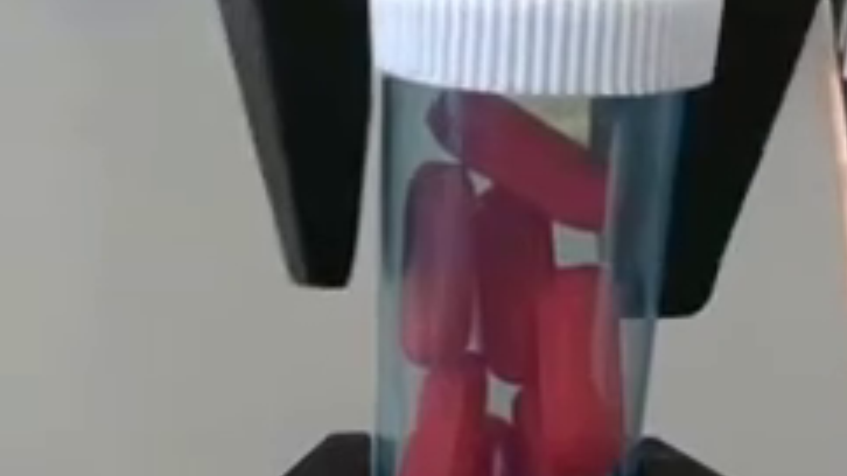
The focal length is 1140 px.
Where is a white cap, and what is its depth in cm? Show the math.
Position in the image: (488, 29)
Edge pixels: (371, 25), (714, 37)
Apparent span = sqrt((714 - 371)**2 + (37 - 25)**2) = 343 px
Physical span ~ 2.5 cm
Distance from the camera = focal length * physical span / apparent span = 1140 * 2.5 / 343 = 8.3 cm
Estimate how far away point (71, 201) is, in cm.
42.8
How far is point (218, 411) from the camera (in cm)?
38.3
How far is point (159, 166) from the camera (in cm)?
44.1
